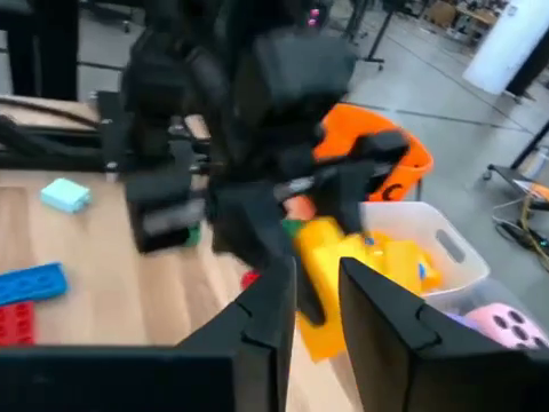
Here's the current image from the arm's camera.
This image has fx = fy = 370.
Please compute the straight-line distance between the block at x=324, y=269 and pixel x=215, y=226. A rough figure will do.
Approximately 3 inches
Find the distance between the block at x=324, y=269 and the camera. A rough figure will do.
Approximately 8 inches
From where the camera sits, does pixel x=81, y=105 lie nearer than pixel x=469, y=121? Return a boolean.
True
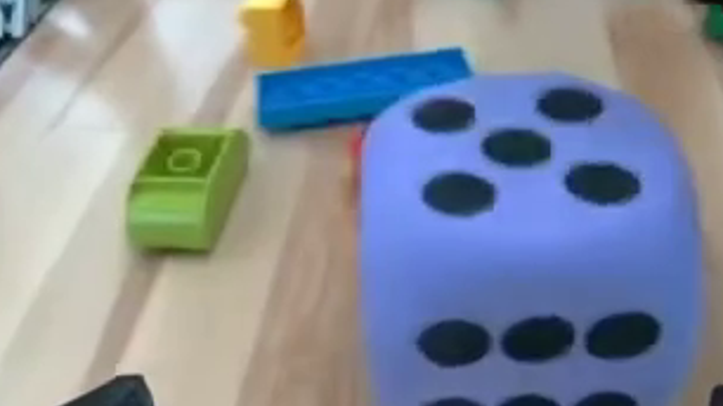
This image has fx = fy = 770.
Please compute the straight-line distance between the purple dotted die at x=528, y=279 and pixel x=237, y=156. A rough figure will do.
Approximately 7 inches
Find the distance between the purple dotted die at x=528, y=279 and the camera. A rough figure will do.
Approximately 7 inches
From where the camera sits, does pixel x=615, y=53 lie nearer than pixel x=173, y=20? Return a boolean.
True
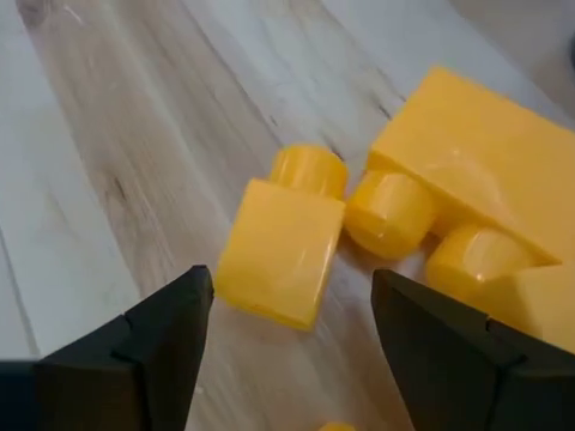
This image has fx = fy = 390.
Please compute the straight-line distance between the single-stud yellow block at x=284, y=244 and the larger yellow block at x=495, y=168. A rough figure will do.
Approximately 3 inches
Find the distance between the larger yellow block at x=495, y=168 and the camera. A rough figure will do.
Approximately 5 inches
From where the camera sits, does pixel x=188, y=234 lie nearer than the single-stud yellow block at x=284, y=244? Return a boolean.
False
